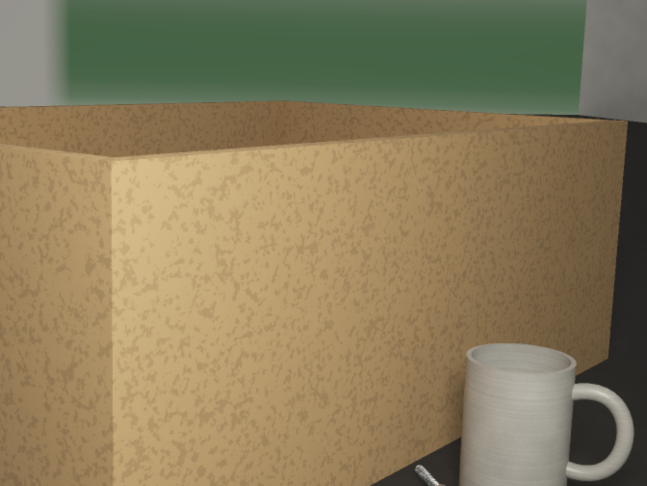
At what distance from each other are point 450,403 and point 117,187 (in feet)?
1.162

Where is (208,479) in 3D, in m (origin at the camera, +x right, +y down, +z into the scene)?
(-0.059, 0.122, 0.523)

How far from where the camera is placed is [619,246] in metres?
1.554

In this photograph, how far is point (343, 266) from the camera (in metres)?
0.593

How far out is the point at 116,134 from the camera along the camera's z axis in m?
0.945

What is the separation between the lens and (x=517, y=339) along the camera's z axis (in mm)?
793

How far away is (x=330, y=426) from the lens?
605mm

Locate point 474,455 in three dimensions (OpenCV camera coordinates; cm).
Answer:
(9.2, 13.0, 62.3)

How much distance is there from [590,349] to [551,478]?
12.66 inches

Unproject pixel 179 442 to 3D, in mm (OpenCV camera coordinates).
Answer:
(-71, 99, 501)

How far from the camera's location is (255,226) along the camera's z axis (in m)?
0.526

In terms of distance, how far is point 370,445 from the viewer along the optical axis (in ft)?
2.108

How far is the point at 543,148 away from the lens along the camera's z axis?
30.88 inches

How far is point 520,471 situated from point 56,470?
0.900 ft

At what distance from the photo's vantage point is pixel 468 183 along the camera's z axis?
2.291 feet

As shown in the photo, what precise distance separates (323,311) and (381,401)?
0.095 m

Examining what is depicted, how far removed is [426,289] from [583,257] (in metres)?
0.257

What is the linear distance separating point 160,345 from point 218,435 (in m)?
0.070
